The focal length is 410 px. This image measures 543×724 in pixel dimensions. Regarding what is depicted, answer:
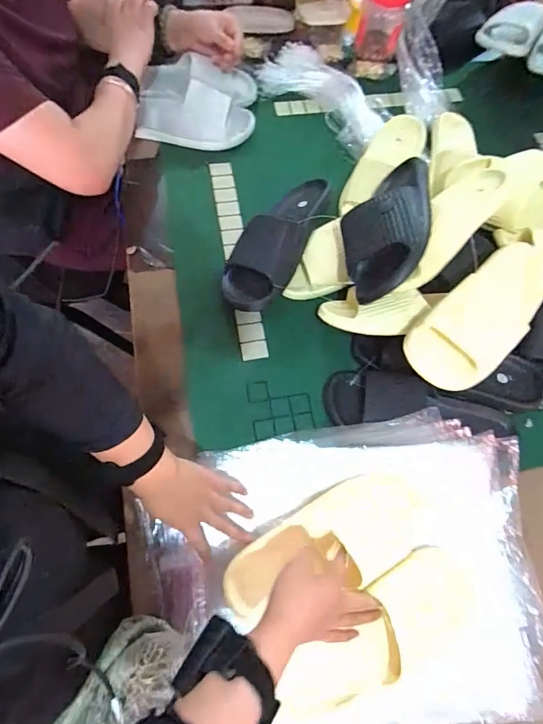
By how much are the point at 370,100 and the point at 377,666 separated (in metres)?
0.906

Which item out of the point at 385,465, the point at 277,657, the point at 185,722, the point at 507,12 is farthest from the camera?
the point at 507,12

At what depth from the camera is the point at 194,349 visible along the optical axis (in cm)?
62.4

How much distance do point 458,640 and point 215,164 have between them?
0.784 m

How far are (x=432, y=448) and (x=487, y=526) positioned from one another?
121 mm

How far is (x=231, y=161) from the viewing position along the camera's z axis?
2.488 feet

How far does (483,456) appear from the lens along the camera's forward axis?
1.748 feet

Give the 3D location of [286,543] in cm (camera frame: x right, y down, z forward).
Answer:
(1.8, 22.2, 50.5)

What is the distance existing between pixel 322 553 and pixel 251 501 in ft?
0.362

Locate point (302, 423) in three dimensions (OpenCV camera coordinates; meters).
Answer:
(0.043, 0.086, 0.582)

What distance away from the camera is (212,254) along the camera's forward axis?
68.9cm

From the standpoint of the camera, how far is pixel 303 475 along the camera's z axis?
556mm

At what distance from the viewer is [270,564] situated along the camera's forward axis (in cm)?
49.9

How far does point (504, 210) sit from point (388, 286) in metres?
0.273

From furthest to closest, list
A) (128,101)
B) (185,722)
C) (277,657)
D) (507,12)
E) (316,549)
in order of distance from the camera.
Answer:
(507,12) > (128,101) > (316,549) > (277,657) > (185,722)

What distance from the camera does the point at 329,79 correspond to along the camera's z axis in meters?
0.789

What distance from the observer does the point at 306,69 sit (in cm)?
79.6

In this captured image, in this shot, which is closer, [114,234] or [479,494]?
[479,494]

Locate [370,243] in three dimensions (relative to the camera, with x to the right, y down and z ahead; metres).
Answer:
(0.127, -0.152, 0.531)

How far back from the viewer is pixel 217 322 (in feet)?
2.117

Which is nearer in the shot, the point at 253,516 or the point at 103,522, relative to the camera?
the point at 103,522

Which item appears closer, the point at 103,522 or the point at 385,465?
the point at 103,522

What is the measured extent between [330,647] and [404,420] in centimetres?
28.4
